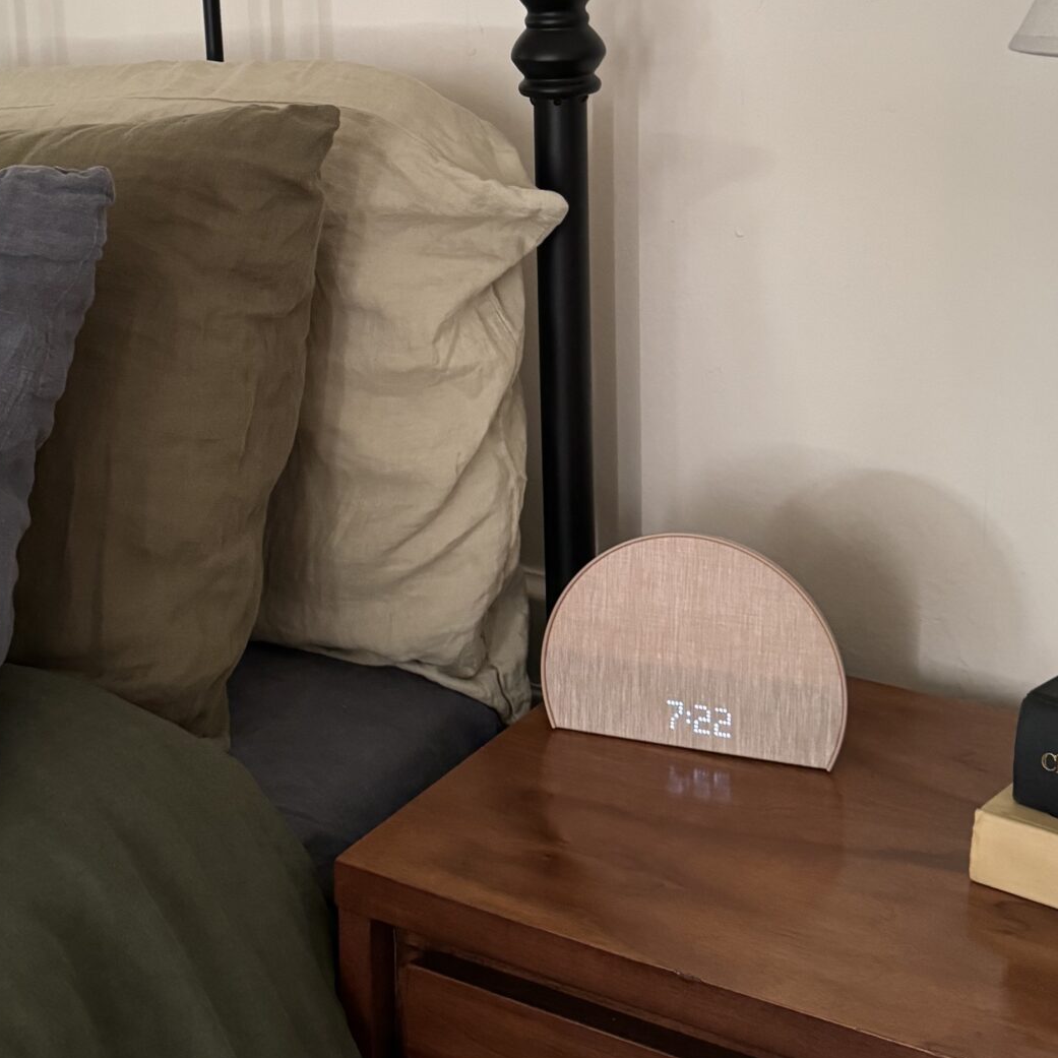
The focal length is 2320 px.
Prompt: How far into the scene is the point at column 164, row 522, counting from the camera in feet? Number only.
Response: 4.3

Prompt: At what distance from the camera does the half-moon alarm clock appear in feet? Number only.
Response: 4.3

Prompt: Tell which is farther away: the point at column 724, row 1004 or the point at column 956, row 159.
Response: point at column 956, row 159

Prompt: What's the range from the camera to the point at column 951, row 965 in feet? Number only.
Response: 3.6

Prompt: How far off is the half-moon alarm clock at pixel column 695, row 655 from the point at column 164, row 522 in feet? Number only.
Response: 1.0

